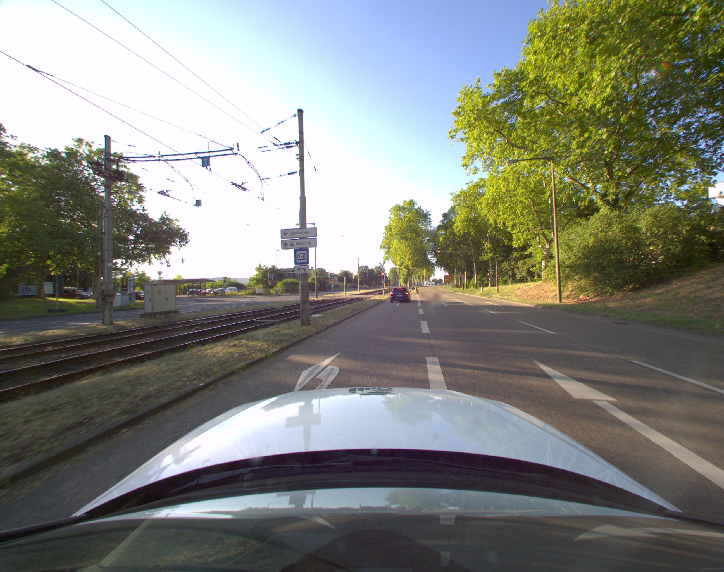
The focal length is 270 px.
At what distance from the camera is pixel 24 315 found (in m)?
21.2

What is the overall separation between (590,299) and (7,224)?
1647 inches

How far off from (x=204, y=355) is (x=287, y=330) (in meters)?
3.22

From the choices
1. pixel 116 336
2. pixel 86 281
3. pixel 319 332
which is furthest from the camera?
pixel 86 281

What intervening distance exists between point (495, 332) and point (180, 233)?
45.2 metres

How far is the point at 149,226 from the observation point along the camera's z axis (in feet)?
131

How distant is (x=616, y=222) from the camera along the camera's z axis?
52.0ft

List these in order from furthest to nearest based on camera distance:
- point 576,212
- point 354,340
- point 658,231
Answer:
point 576,212
point 658,231
point 354,340

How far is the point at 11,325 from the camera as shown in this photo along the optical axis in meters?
16.1

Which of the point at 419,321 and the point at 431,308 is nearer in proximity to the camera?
the point at 419,321

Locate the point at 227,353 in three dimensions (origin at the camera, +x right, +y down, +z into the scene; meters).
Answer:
(-2.97, 1.44, 5.75)

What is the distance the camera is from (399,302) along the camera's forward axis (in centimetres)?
2443

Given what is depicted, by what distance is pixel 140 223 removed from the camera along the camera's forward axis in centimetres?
3759

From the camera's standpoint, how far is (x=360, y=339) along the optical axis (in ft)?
25.6

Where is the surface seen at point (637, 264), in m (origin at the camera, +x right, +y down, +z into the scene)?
(15.09, -1.08, 15.09)

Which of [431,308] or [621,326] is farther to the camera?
[431,308]

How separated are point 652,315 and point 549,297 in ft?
41.7

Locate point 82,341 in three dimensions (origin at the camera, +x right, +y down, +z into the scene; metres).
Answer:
(-9.45, 1.86, 9.00)

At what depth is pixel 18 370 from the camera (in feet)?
17.1

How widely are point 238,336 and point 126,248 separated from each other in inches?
1290

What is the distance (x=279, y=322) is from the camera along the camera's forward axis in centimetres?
1228

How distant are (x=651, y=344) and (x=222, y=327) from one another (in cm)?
1330

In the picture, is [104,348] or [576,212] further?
[576,212]
